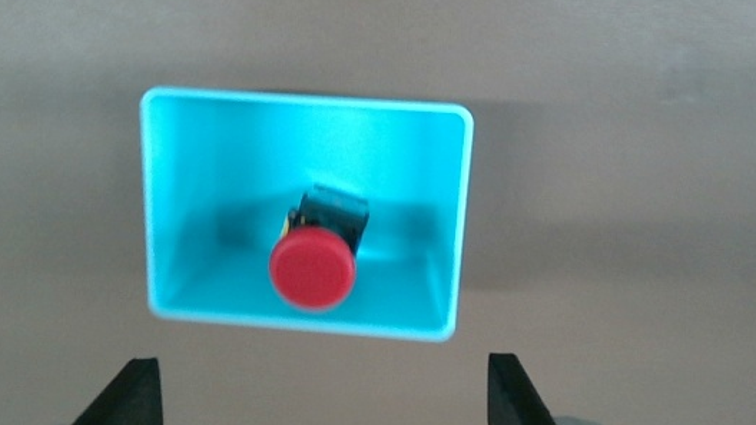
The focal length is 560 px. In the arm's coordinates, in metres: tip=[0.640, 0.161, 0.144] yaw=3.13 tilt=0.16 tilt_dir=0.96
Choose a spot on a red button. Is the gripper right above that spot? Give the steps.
Red button: pixel (311, 264)
Spot straight below the gripper: (360, 242)
Error right in the image ≈ -0.019 m
Error up in the image ≈ 0.000 m
Image right, in the arm's axes = (cos(yaw), sin(yaw)) = (cos(3.13), sin(3.13)) = (-1.000, 0.012)
Image up, in the arm's axes = (-sin(yaw), cos(yaw)) = (-0.012, -1.000)
Move = error right × image right + error up × image up = -0.019 × (-1.000, 0.012) + 0.000 × (-0.012, -1.000) = (0.019, 0.000) m
Target = tip + move = (0.640, 0.161) + (0.019, 0.000) = (0.659, 0.161) m
Length of the move = √(0.019² + 0.000²) = 0.019 m
Lined up (within 0.02 m)? 0.019 < 0.02, so yes
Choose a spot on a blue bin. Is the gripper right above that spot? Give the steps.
Blue bin: pixel (232, 159)
Spot straight below the gripper: (360, 242)
Error right in the image ≈ -0.077 m
Error up in the image ≈ 0.028 m
Image right, in the arm's axes = (cos(yaw), sin(yaw)) = (cos(3.13), sin(3.13)) = (-1.000, 0.012)
Image up, in the arm's axes = (-sin(yaw), cos(yaw)) = (-0.012, -1.000)
Move = error right × image right + error up × image up = -0.077 × (-1.000, 0.012) + 0.028 × (-0.012, -1.000) = (0.077, -0.029) m
Target = tip + move = (0.640, 0.161) + (0.077, -0.029) = (0.717, 0.132) m
Length of the move = √(0.077² + (-0.029)²) = 0.082 m
Lined up (within 0.02 m)? 0.082 ≥ 0.02, so no
